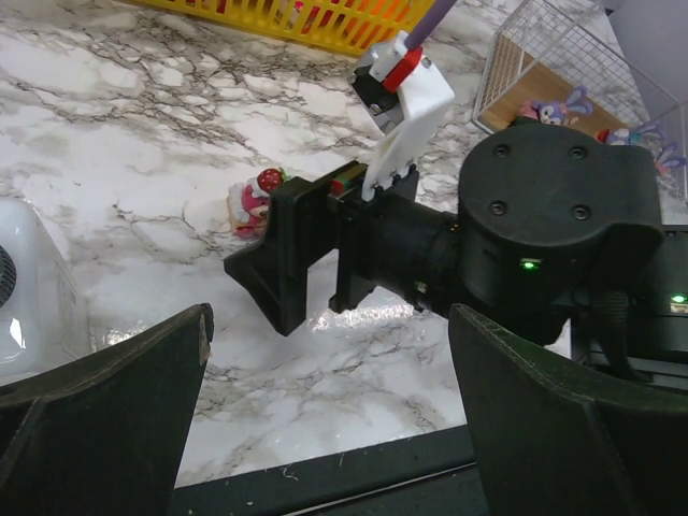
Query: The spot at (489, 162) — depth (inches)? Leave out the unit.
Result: 6
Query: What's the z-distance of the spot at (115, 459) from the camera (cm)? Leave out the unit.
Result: 9
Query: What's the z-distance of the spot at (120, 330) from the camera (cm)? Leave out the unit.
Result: 32
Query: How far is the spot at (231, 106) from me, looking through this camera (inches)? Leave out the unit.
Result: 16
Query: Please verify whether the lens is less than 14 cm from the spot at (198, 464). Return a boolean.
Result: false
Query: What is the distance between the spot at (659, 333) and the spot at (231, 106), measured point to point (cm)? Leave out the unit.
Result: 39
